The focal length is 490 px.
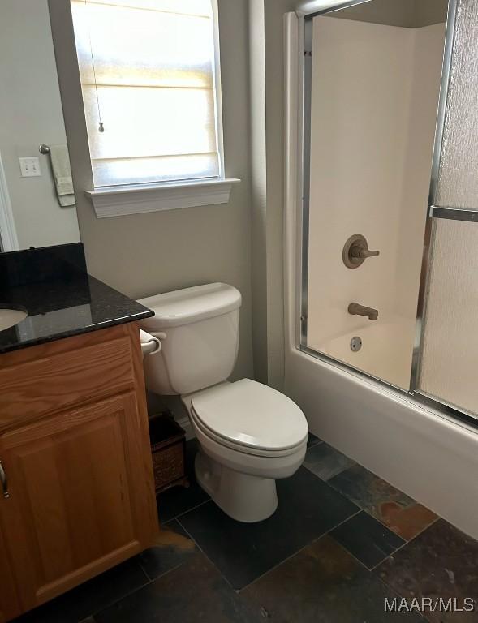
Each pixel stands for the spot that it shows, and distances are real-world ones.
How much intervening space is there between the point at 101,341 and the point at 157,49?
3.79 feet

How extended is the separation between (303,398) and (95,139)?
140cm

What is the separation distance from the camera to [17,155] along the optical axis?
61.0 inches

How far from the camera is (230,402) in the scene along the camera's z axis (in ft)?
5.93

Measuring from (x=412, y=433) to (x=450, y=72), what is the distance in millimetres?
1227

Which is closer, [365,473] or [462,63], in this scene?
[462,63]

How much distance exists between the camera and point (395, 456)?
6.21ft

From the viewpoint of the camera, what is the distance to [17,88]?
1.51m

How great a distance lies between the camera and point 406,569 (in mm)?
1587

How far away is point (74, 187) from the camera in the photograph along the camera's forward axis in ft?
5.54

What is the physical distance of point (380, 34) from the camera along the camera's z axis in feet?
7.38

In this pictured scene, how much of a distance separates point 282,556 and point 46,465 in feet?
2.81

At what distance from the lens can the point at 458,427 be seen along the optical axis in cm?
163

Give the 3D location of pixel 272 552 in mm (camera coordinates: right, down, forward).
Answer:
(114, 821, 1674)

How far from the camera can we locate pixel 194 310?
1.79m

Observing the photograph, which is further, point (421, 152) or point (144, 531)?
point (421, 152)

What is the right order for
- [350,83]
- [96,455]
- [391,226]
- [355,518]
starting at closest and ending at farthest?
[96,455] → [355,518] → [350,83] → [391,226]

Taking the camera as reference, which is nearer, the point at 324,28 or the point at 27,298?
the point at 27,298

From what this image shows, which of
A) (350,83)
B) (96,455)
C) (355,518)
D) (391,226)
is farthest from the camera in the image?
(391,226)

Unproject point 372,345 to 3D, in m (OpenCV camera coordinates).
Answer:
(0.69, 0.18, 2.55)

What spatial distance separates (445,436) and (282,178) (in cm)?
118

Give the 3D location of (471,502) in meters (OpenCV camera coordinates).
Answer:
(0.79, 0.65, 1.66)

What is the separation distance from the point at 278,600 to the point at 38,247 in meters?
1.36
